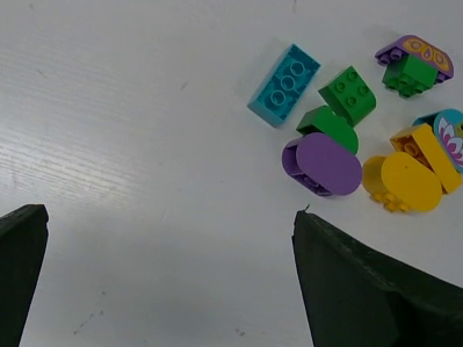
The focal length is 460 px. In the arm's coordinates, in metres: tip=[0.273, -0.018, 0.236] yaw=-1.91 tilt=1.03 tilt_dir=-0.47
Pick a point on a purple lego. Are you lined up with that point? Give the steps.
Purple lego: pixel (313, 158)
Where the gripper would land, going straight down: (118, 224)
Gap right in the image: about 0.154 m
Gap up in the image: about 0.056 m
Image right, in the arm's axes = (cos(yaw), sin(yaw)) = (cos(-1.91), sin(-1.91)) = (-0.333, -0.943)
Image up, in the arm's axes = (-sin(yaw), cos(yaw)) = (0.943, -0.333)
Move = gap right * image right + gap up * image up = 0.154 * (-0.333, -0.943) + 0.056 * (0.943, -0.333) = (0.002, -0.164) m
Goal = tip + move = (0.273, -0.018) + (0.002, -0.164) = (0.275, -0.182) m
Length of the move = sqrt(0.002^2 + (-0.164)^2) = 0.164 m
Lined up (within 0.02 m)? 0.164 >= 0.02, so no
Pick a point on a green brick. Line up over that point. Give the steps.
Green brick: pixel (346, 93)
Where the gripper would land, going straight down: (118, 224)
Gap right in the image: about 0.192 m
Gap up in the image: about 0.117 m
Image right, in the arm's axes = (cos(yaw), sin(yaw)) = (cos(-1.91), sin(-1.91)) = (-0.333, -0.943)
Image up, in the arm's axes = (-sin(yaw), cos(yaw)) = (0.943, -0.333)
Move = gap right * image right + gap up * image up = 0.192 * (-0.333, -0.943) + 0.117 * (0.943, -0.333) = (0.046, -0.220) m
Goal = tip + move = (0.273, -0.018) + (0.046, -0.220) = (0.319, -0.238) m
Length of the move = sqrt(0.046^2 + (-0.220)^2) = 0.225 m
Lined up before moving (within 0.02 m)? 0.225 >= 0.02, so no
